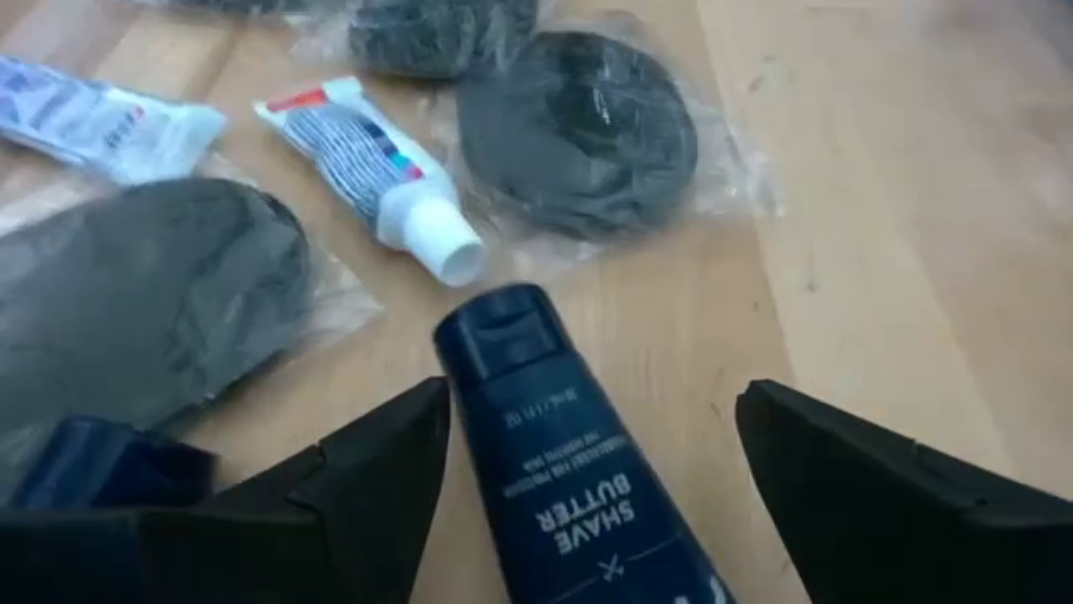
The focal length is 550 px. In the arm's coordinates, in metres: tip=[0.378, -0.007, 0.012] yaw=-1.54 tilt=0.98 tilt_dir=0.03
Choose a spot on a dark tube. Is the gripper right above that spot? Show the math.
Dark tube: pixel (562, 418)
Where the gripper would land: (593, 401)
Error right in the image ≈ -0.006 m
Error up in the image ≈ -0.005 m
Image right, in the arm's axes = (cos(yaw), sin(yaw)) = (cos(-1.54), sin(-1.54)) = (0.031, -1.000)
Image up, in the arm's axes = (-sin(yaw), cos(yaw)) = (1.000, 0.031)
Move = error right * image right + error up * image up = -0.006 * (0.031, -1.000) + (-0.005) * (1.000, 0.031) = (-0.005, 0.006) m
Goal = tip + move = (0.378, -0.007) + (-0.005, 0.006) = (0.373, -0.001) m
Distance to move = sqrt((-0.005)^2 + 0.006^2) = 0.008 m
Lined up (within 0.02 m)? 0.008 < 0.02, so yes
